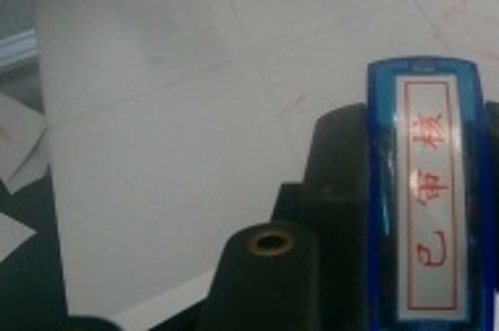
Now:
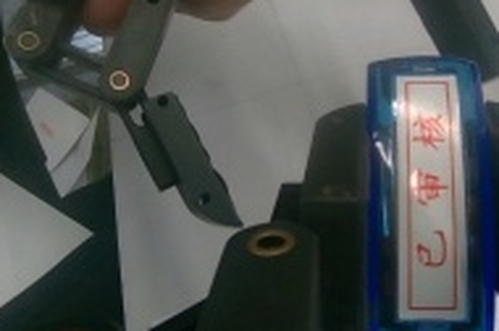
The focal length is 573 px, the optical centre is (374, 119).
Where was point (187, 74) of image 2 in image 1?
[129, 55]
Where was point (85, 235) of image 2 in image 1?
[26, 233]
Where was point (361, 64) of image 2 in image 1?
[318, 29]
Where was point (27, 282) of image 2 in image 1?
out of view
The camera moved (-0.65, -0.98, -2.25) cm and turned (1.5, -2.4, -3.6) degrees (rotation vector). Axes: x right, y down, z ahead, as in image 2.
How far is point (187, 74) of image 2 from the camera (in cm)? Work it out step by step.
In image 1: (129, 55)
Lens distortion: small
Without the rotation = (129, 55) rotated by (-1.5, 2.4, 3.6) degrees = (161, 57)
Disparity in x = 161 - 187 = -26 px
Pixels from centre = 161 - 374 = -213 px
Depth = (focal length * move right - pixels from centre * move ahead) / disparity = (573 * (-0.65) - (-213) * (-2.25)) / (-26) = (-372.45 - 479.25) / (-26) = -851.7 / (-26) = 32.8 cm
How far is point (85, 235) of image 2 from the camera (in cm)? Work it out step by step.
In image 1: (26, 233)
Lens distortion: small
Without the rotation = (26, 233) rotated by (-1.5, 2.4, 3.6) degrees = (50, 225)
Disparity in x = 50 - 85 = -35 px
Pixels from centre = 50 - 374 = -324 px
Depth = (focal length * move right - pixels from centre * move ahead) / disparity = (573 * (-0.65) - (-324) * (-2.25)) / (-35) = (-372.45 - 729) / (-35) = -1101.45 / (-35) = 31.5 cm
